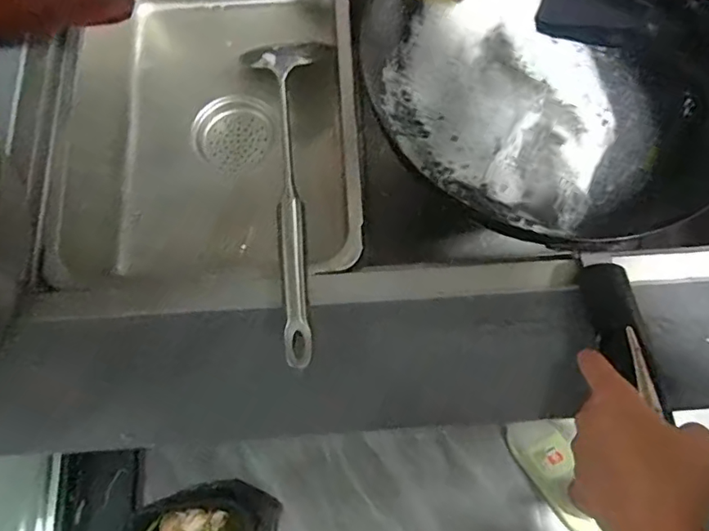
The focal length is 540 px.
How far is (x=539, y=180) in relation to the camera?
49.2 centimetres

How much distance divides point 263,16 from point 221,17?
4.6cm

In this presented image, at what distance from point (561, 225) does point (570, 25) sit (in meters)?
0.18

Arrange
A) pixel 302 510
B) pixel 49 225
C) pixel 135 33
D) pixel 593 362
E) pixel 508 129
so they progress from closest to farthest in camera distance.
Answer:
pixel 593 362, pixel 49 225, pixel 508 129, pixel 135 33, pixel 302 510

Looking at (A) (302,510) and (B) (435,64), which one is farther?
(A) (302,510)

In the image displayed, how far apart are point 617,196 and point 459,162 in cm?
14.6

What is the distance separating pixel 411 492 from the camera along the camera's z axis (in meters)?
1.03

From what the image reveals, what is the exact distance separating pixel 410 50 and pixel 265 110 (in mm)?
162

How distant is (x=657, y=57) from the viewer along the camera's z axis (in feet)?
1.57

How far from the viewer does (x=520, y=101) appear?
1.696ft

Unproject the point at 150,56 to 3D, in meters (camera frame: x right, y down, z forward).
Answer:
(-0.218, -0.225, 0.588)

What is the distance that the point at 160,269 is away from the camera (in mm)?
514

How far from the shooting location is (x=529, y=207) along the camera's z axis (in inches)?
19.05

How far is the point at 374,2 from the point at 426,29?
0.186 feet

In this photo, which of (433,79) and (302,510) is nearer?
(433,79)

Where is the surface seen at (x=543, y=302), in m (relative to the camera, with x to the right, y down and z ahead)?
(0.136, 0.027, 0.382)

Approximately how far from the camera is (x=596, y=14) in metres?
0.33

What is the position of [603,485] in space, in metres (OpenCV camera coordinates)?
(0.135, 0.119, 0.286)

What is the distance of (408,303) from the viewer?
0.39m

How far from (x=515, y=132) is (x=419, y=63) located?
0.12 metres

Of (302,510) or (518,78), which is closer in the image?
(518,78)

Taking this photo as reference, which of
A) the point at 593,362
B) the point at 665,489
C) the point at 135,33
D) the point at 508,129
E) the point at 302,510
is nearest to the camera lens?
the point at 665,489

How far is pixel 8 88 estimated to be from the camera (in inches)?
18.49
